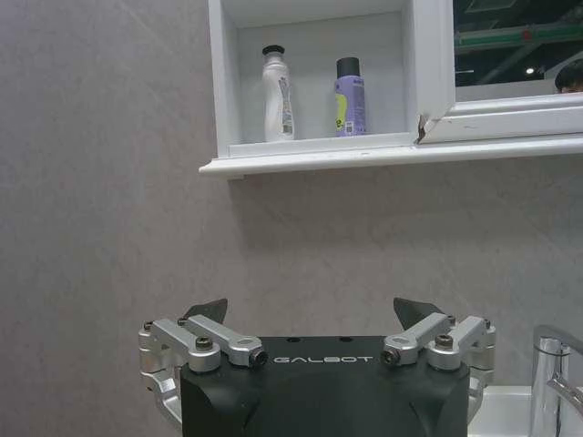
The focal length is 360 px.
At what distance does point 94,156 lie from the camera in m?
0.49

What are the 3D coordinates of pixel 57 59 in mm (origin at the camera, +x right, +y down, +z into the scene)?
(-316, -219, 485)

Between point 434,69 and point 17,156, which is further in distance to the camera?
point 17,156

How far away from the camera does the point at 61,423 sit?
530mm

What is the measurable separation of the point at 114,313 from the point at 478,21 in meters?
0.67

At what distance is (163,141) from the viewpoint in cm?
47.6

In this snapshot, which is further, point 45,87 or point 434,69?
point 45,87

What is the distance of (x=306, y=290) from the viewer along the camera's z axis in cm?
47.0

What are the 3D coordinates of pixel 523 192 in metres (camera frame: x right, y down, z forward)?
(0.276, -0.035, 0.426)

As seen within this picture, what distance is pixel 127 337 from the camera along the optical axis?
0.51 metres

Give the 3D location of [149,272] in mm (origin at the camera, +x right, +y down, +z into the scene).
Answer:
(-194, 69, 494)

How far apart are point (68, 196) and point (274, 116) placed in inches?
12.51

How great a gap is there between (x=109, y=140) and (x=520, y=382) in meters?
0.62

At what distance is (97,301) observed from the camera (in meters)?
0.51

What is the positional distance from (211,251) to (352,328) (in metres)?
0.21

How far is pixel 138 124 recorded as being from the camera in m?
0.48

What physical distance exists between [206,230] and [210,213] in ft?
0.08

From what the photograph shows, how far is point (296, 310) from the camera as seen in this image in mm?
473

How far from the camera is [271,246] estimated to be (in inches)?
18.50

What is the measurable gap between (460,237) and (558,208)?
0.381 ft

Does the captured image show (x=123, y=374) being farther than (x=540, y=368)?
Yes
